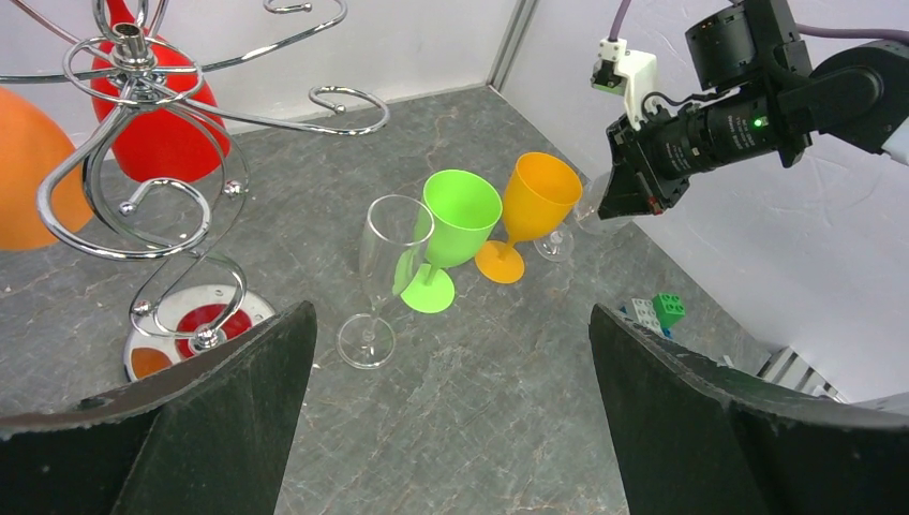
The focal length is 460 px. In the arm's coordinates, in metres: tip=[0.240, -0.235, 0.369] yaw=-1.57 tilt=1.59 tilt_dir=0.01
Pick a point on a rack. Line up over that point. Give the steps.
Rack: at (134, 72)
Where the gripper would land: below the image
Gap right in the image ≈ -0.153 m
Gap up in the image ≈ 0.128 m
Image right, in the arm's axes = (cos(yaw), sin(yaw)) = (cos(-1.57), sin(-1.57)) = (0.001, -1.000)
Image up, in the arm's axes = (-sin(yaw), cos(yaw)) = (1.000, 0.001)
Move = gap right × image right + gap up × image up = -0.153 × (0.001, -1.000) + 0.128 × (1.000, 0.001) = (0.128, 0.153) m
Goal = tip + move = (0.240, -0.235) + (0.128, 0.153) = (0.368, -0.082) m
Length of the move = √(0.128² + 0.153²) = 0.199 m
Already lined up (within 0.02 m)? 0.199 ≥ 0.02, so no
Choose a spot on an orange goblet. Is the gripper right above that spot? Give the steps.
Orange goblet: at (532, 204)
Where the gripper would land: below the image
Gap right in the image ≈ 0.144 m
Gap up in the image ≈ 0.307 m
Image right, in the arm's axes = (cos(yaw), sin(yaw)) = (cos(-1.57), sin(-1.57)) = (0.001, -1.000)
Image up, in the arm's axes = (-sin(yaw), cos(yaw)) = (1.000, 0.001)
Move = gap right × image right + gap up × image up = 0.144 × (0.001, -1.000) + 0.307 × (1.000, 0.001) = (0.307, -0.144) m
Goal = tip + move = (0.240, -0.235) + (0.307, -0.144) = (0.547, -0.379) m
Length of the move = √(0.307² + (-0.144)²) = 0.339 m
Lined up (within 0.02 m)? 0.339 ≥ 0.02, so no
